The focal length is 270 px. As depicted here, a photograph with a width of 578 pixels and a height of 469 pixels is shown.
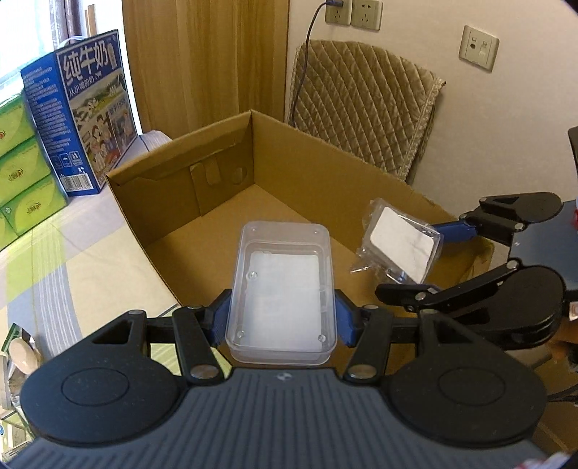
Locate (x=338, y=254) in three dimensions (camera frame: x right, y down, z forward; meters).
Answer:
(0.070, 0.032, 0.346)

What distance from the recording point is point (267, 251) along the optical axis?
6.35 inches

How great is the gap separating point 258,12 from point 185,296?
74.1 centimetres

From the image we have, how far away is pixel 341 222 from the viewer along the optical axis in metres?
0.335

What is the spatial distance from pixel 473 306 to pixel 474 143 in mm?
583

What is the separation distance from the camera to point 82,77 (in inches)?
11.91

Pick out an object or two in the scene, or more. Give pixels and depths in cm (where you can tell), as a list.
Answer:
- wrapped square pack (403, 243): 19.4 cm
- checked cloth (65, 274): 29.6 cm
- blue milk carton (83, 112): 33.2 cm
- clear plastic box (284, 288)
- open cardboard carton (289, 162): 34.7 cm

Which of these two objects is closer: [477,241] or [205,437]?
[205,437]

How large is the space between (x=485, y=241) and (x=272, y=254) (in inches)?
7.26

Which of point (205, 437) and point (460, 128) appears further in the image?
point (460, 128)

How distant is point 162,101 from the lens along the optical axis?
0.555m

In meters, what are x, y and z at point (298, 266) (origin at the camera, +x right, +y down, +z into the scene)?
(0.008, 0.021, 0.154)

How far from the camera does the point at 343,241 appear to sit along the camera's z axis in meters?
0.352

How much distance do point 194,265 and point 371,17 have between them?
690 mm

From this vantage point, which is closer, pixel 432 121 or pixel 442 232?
pixel 442 232

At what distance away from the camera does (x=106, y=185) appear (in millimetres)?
432

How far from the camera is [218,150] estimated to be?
33.5 cm

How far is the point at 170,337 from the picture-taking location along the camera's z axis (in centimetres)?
9.0
